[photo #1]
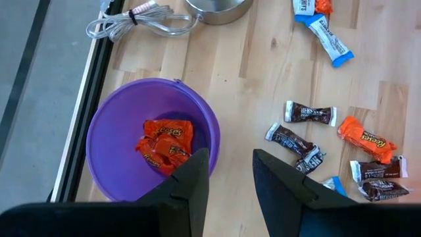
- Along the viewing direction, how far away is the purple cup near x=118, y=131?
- 28.3 cm
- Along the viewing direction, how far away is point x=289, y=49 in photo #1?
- 34.9 cm
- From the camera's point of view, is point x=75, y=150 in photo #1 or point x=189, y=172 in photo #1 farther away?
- point x=75, y=150 in photo #1
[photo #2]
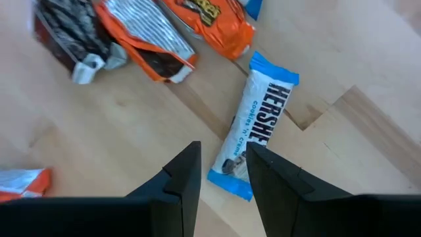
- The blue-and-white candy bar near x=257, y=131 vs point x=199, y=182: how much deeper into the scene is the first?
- 4.0 cm
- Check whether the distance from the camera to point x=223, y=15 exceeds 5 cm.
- yes
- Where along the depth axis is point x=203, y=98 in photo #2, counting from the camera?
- 15.2 cm
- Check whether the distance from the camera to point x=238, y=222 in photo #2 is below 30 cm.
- yes
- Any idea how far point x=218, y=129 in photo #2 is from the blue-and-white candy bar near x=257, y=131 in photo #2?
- 3.0 cm
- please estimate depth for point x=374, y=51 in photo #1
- 33.7 cm
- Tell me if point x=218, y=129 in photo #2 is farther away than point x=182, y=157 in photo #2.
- yes
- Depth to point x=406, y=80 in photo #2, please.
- 13.2 cm
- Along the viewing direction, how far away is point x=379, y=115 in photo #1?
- 32.5 cm
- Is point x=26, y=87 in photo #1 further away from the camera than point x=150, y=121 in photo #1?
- yes
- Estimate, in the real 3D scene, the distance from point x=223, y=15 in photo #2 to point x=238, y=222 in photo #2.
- 14.5 cm
